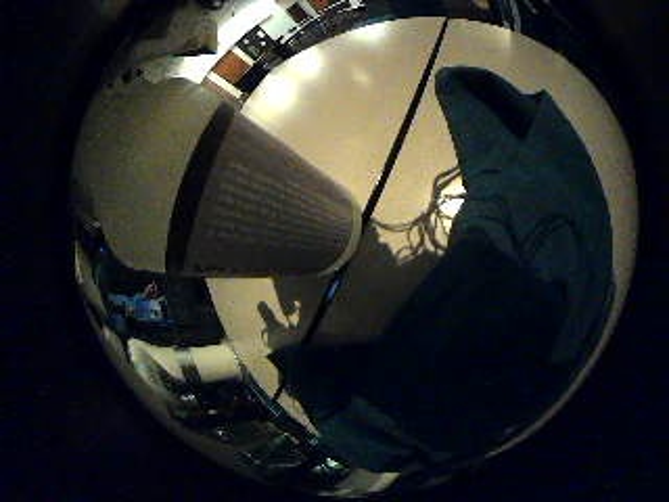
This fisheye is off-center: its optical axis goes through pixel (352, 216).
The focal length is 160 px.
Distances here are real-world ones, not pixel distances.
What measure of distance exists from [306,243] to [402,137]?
0.132 metres

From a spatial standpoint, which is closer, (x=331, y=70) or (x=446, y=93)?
(x=446, y=93)

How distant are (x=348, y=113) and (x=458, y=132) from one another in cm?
13.1

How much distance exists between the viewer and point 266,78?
0.583 metres

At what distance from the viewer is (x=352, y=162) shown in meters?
0.152

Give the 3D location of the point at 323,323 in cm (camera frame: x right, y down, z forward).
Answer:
(-3.0, 10.3, 12.3)

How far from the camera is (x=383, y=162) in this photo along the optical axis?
0.442 feet

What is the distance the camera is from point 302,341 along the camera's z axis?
123 millimetres

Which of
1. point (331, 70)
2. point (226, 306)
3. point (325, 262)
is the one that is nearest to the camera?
point (325, 262)

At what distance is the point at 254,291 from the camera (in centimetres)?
17.2

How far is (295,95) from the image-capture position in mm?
282

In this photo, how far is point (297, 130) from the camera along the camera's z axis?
22.1 centimetres

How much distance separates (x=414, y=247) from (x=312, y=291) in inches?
3.87

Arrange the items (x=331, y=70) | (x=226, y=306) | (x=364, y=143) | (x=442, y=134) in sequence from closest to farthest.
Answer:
(x=442, y=134) < (x=364, y=143) < (x=226, y=306) < (x=331, y=70)

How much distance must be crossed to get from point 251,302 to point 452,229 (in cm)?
24.7

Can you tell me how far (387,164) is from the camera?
13.7cm

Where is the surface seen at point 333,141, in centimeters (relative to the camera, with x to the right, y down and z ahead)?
(-2.6, -8.2, 17.4)

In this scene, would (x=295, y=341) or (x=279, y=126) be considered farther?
(x=279, y=126)

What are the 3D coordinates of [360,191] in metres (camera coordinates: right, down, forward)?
(0.005, -0.017, 0.137)

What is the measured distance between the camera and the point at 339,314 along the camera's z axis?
4.70 inches

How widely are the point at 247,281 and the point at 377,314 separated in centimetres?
18.8

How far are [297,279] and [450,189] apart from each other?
0.159m

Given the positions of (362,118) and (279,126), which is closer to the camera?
(362,118)
